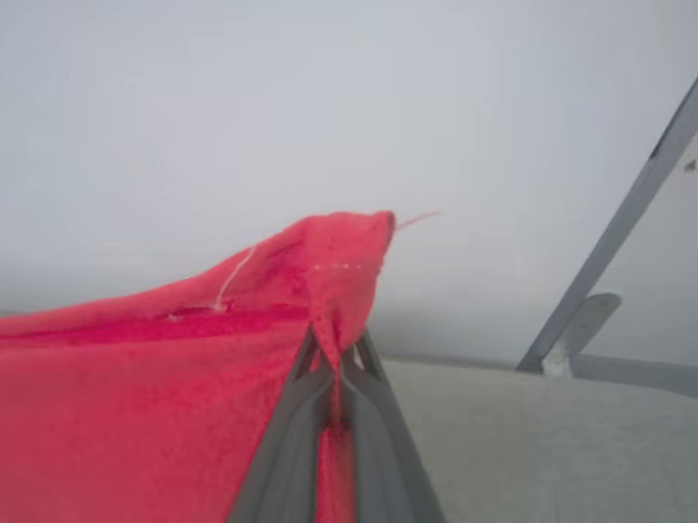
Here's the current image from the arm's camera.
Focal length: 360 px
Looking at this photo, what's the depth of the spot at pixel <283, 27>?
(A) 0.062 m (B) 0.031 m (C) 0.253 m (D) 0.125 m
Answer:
(C)
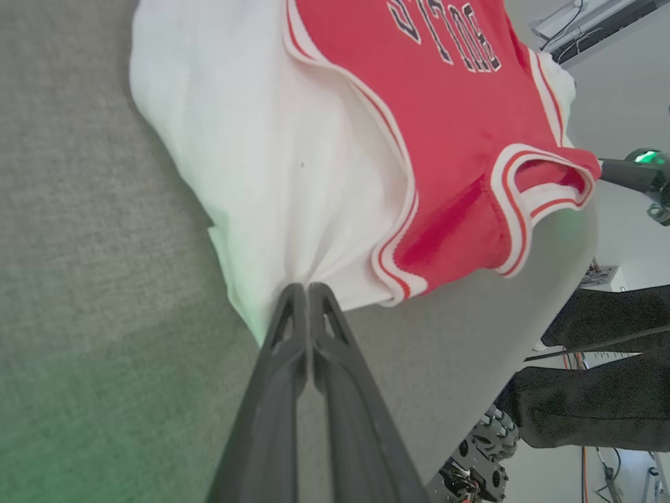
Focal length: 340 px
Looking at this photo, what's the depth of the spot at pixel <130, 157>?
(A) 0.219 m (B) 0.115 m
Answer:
(B)
